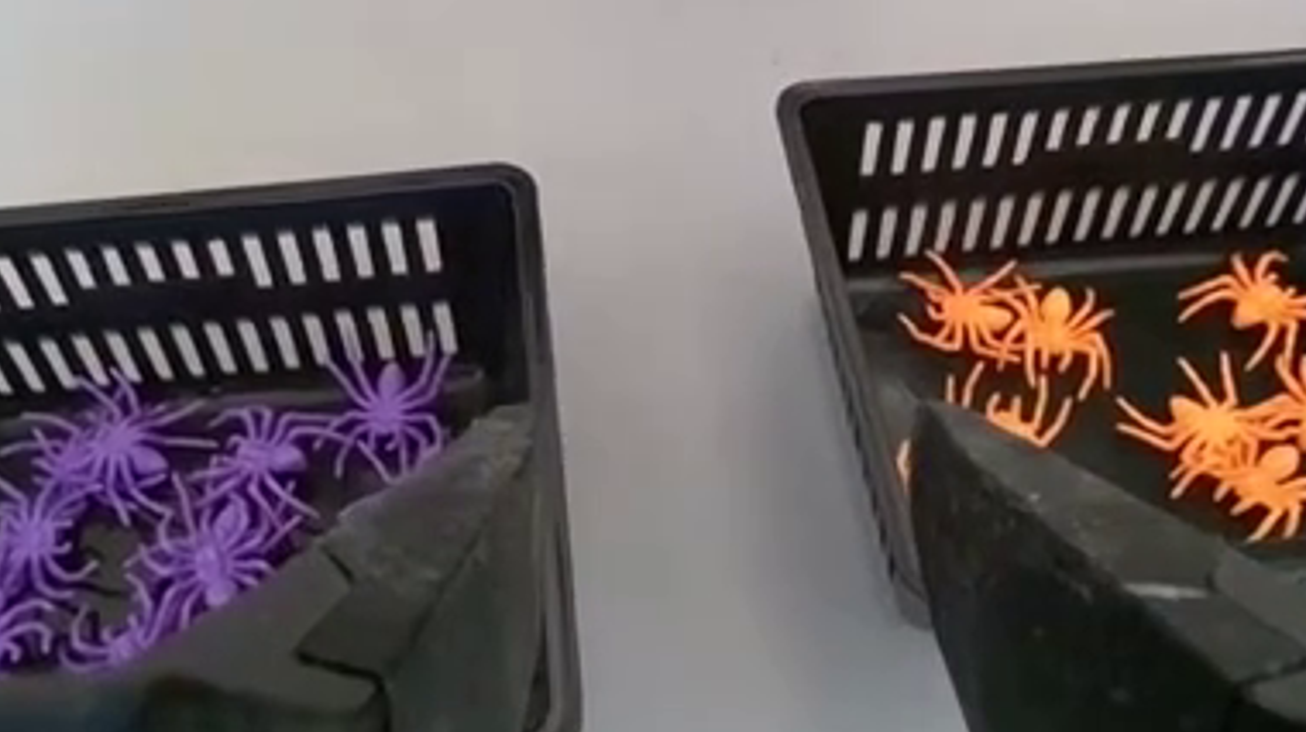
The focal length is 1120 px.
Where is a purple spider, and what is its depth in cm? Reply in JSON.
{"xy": [390, 424], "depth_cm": 24.0}
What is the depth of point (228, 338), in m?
0.24
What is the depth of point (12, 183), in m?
0.29
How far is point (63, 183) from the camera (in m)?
0.29
